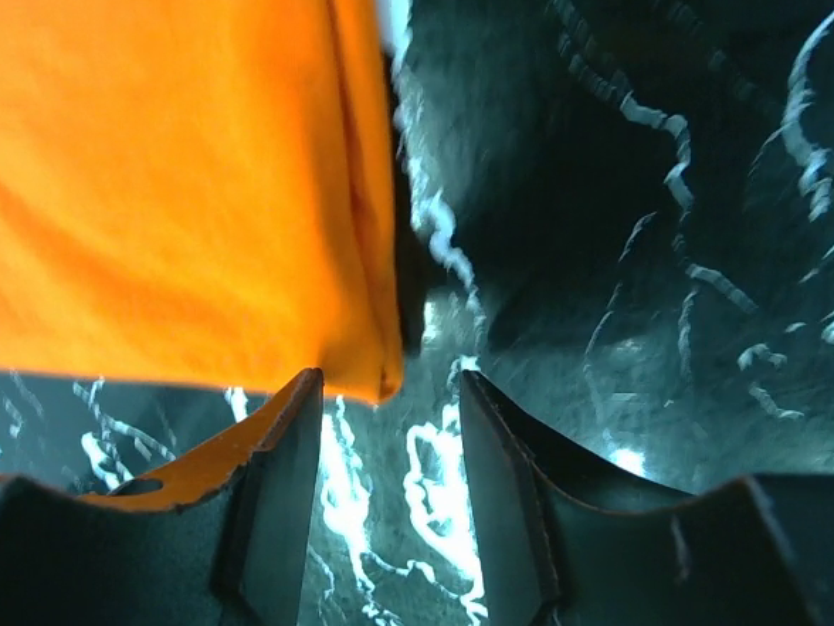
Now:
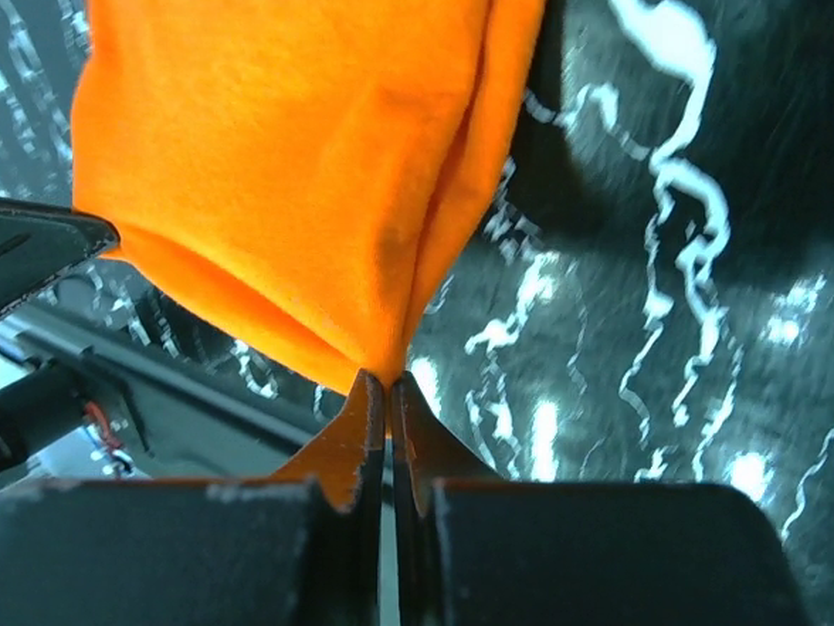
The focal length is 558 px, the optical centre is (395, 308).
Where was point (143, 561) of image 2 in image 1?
on the gripper
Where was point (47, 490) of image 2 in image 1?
on the gripper
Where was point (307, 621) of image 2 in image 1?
on the gripper
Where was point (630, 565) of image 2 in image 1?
on the gripper
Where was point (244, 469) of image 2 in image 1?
out of view
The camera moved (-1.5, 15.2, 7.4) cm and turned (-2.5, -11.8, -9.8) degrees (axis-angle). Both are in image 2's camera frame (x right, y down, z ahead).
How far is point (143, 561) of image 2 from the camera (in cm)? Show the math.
Match in image 1: it moves with the camera, so can't triangulate
Depth by eye ≈ 3.1 cm
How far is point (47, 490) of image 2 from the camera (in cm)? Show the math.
Match in image 1: it moves with the camera, so can't triangulate
Depth by eye ≈ 3.4 cm
